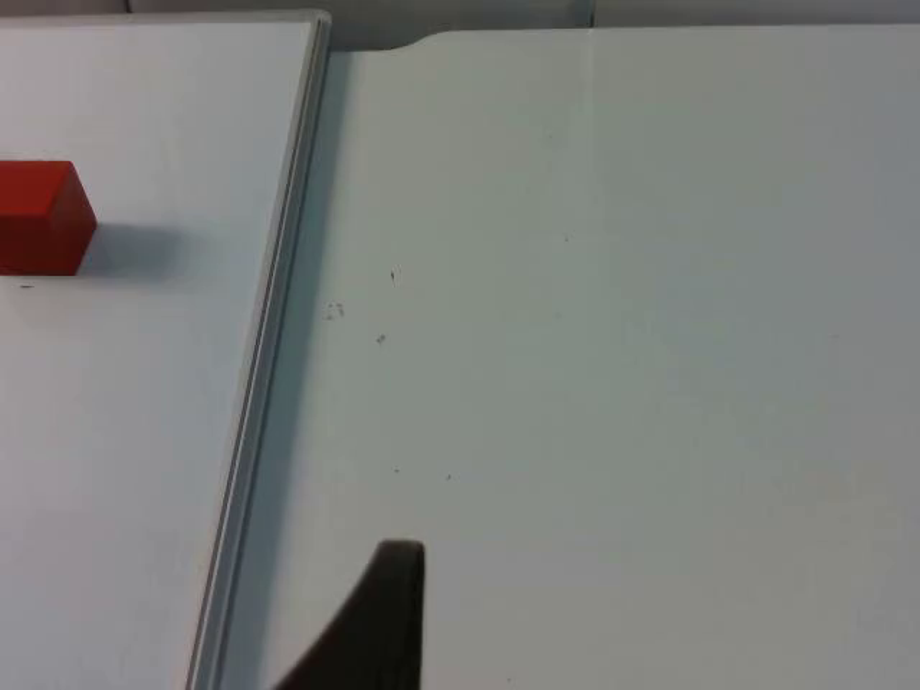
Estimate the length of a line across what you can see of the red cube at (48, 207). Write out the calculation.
Physical size ≈ 6.7 cm
Endpoints: (48, 161), (48, 275)
Apparent size = 275 − 161 = 114 px
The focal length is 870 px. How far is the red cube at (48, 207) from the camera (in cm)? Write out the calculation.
Distance = focal length × physical size / apparent size = 870 × 6.7 / 114 = 51.1 cm
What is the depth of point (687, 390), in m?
0.483
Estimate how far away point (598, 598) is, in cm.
40.7
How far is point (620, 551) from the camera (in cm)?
42.2
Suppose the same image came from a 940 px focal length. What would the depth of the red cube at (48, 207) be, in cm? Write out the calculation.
Distance = focal length × physical size / apparent size = 940 × 6.7 / 114 = 55.2 cm
